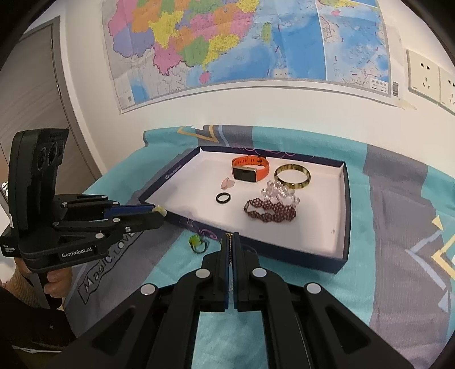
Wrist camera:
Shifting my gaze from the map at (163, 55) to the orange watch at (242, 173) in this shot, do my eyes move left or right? right
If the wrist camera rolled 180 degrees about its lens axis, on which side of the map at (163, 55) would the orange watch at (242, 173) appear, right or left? left
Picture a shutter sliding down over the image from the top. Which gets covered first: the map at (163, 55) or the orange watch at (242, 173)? the map
